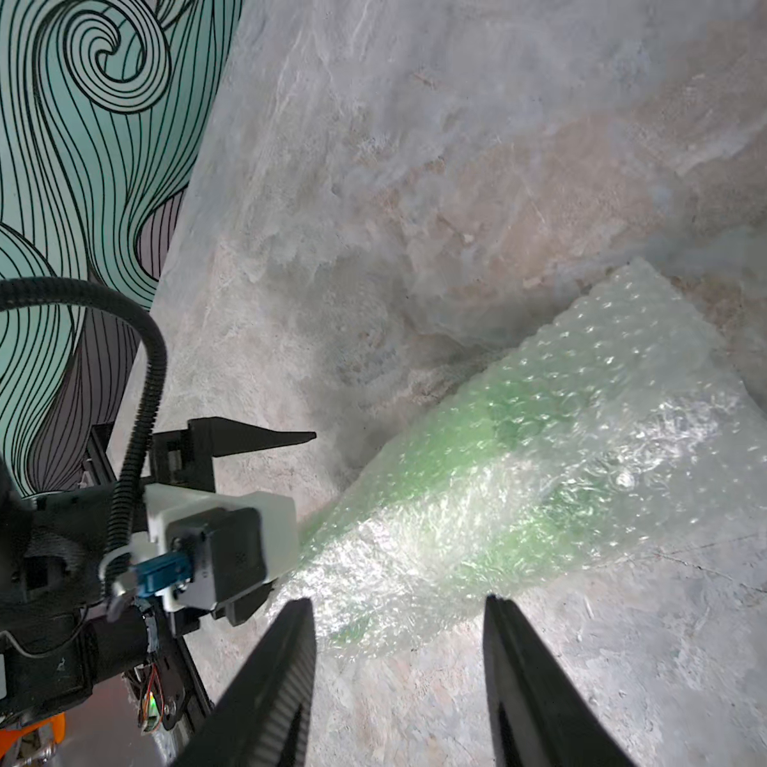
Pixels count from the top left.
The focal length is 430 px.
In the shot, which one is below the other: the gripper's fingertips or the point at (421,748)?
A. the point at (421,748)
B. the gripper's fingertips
A.
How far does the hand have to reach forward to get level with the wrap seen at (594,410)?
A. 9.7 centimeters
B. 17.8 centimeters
A.
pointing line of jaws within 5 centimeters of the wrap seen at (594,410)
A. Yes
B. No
B.
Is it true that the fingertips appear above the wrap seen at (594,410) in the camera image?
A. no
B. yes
A.
